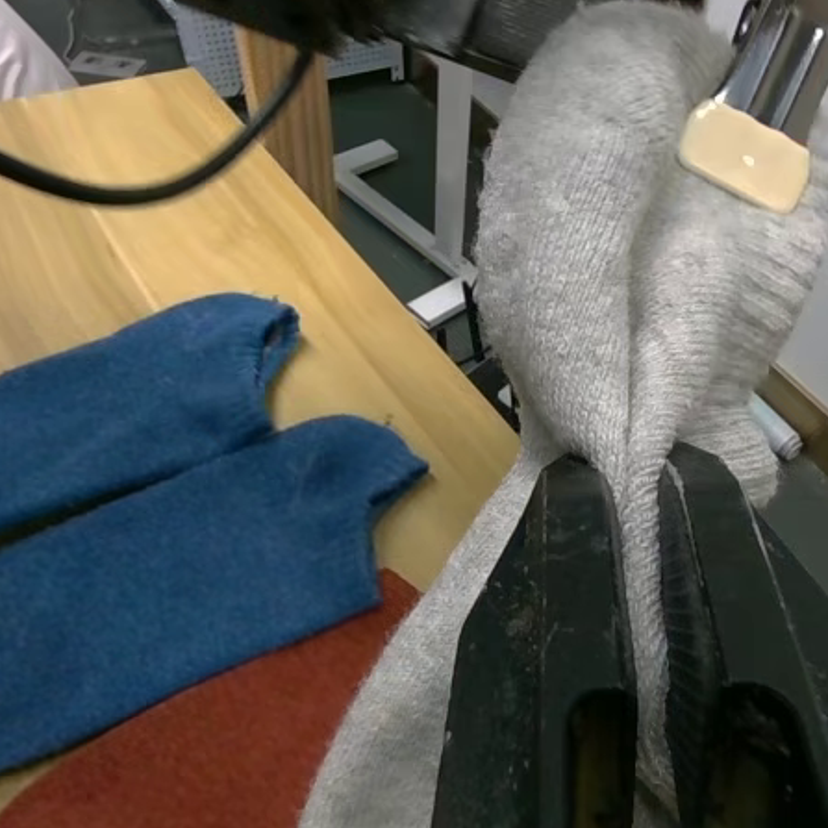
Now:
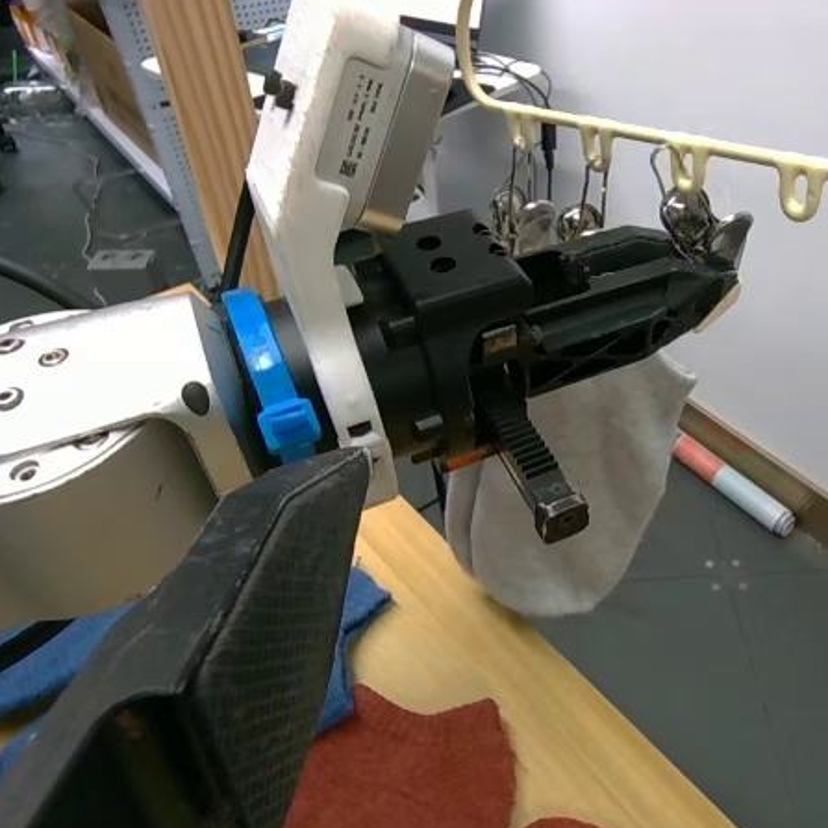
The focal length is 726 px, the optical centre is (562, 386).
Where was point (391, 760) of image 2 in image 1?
hidden
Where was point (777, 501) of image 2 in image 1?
[786, 423]
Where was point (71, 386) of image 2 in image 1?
out of view
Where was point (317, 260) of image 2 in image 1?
out of view
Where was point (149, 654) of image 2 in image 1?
on the gripper
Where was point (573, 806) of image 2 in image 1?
hidden
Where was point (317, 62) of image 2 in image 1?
out of view
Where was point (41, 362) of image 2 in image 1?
out of view
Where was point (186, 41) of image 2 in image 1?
out of view
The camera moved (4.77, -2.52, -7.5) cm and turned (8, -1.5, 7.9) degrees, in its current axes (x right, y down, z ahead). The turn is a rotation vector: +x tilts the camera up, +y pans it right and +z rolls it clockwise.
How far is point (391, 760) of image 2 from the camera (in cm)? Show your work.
Same point in image 1: hidden, so can't triangulate
Estimated depth ≈ 30.9 cm
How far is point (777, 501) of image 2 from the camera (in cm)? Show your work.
Same point in image 1: (786, 423)
Lens distortion: small
With the camera's turn undone = (786, 423) rotated by (-8, 1.5, -7.9) degrees = (820, 493)
Shift in x = 820 - 777 = 43 px
Pixels from centre = 820 - 562 = 258 px
Depth = (focal length × move right - pixels from centre × move ahead) / shift = (726 × 4.77 - 258 × (-7.5)) / 43 = (3463.02 - (-1935)) / 43 = 5398.02 / 43 = 125.5 cm
